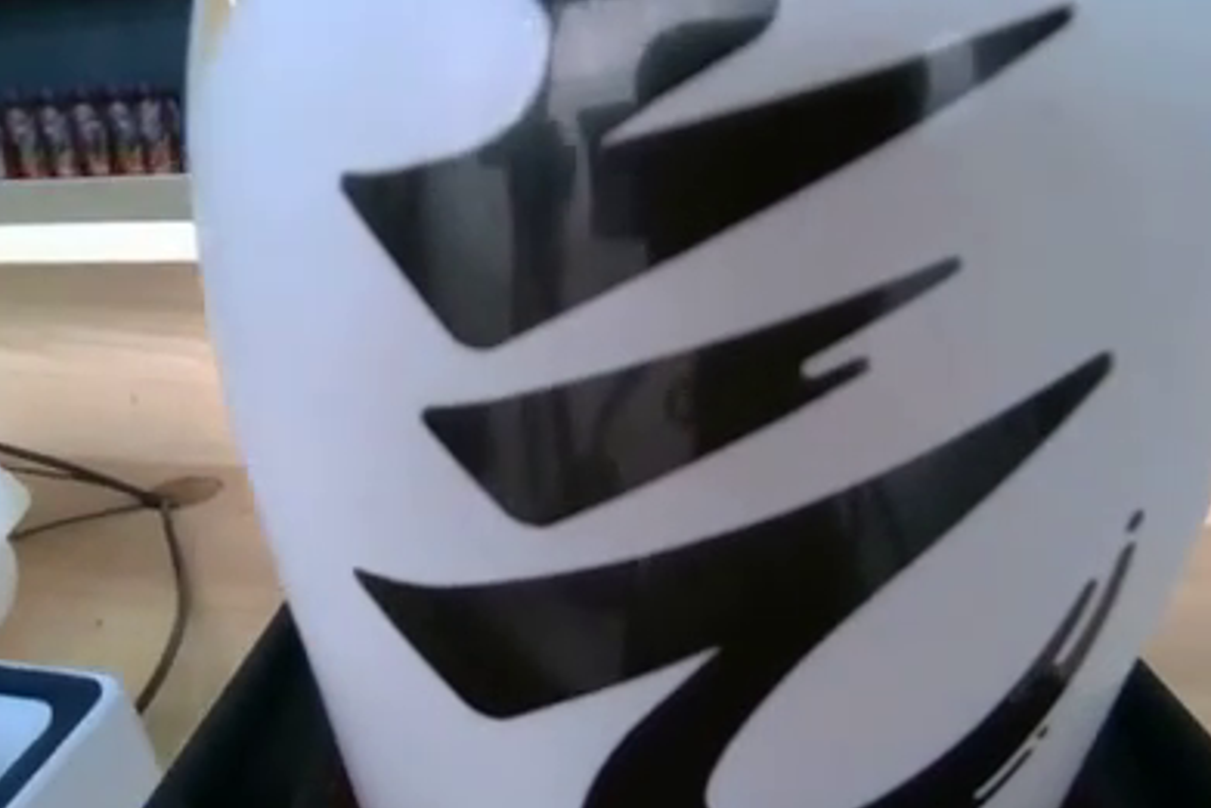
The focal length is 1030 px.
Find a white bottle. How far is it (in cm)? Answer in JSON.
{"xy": [747, 301], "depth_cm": 5.1}
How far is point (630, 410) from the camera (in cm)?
5.4
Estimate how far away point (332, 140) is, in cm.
5.1
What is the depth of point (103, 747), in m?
0.320
